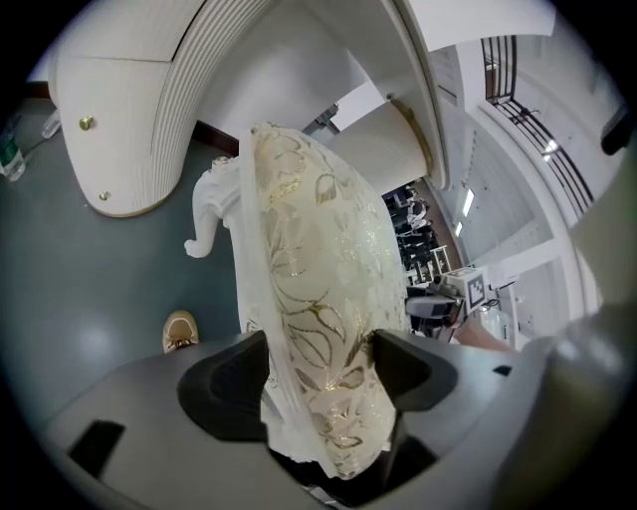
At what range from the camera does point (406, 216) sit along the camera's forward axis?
4218mm

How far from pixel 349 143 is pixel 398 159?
0.521ft

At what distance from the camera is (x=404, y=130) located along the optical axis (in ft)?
1.012

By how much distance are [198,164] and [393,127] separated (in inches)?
30.02

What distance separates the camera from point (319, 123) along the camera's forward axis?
1955 mm

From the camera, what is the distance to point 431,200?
4.781m

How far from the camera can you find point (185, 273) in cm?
40.7

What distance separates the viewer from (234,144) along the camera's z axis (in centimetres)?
59.5

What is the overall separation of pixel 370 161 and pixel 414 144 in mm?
140

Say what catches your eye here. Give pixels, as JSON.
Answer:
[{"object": "padded seat", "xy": [318, 299]}, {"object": "white curled stool leg", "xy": [204, 224]}, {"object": "tan shoe", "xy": [181, 330]}]

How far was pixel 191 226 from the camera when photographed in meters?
0.448

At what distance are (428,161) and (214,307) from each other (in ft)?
2.776

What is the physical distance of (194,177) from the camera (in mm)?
475

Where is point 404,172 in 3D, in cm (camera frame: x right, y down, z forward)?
(28.9, -29.1, 43.1)

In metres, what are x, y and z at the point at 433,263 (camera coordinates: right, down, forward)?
(4.336, 0.202, 4.923)
